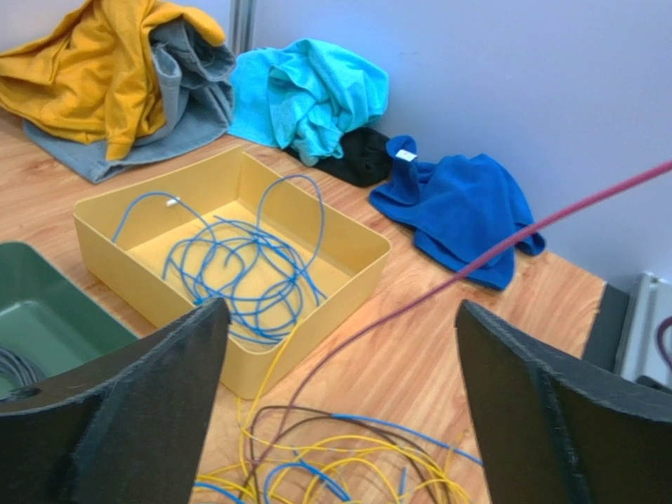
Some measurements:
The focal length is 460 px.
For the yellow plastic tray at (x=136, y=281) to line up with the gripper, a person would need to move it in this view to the right.
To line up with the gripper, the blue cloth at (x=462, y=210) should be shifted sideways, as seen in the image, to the left.
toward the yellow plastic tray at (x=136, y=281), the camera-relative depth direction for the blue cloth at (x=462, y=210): closer
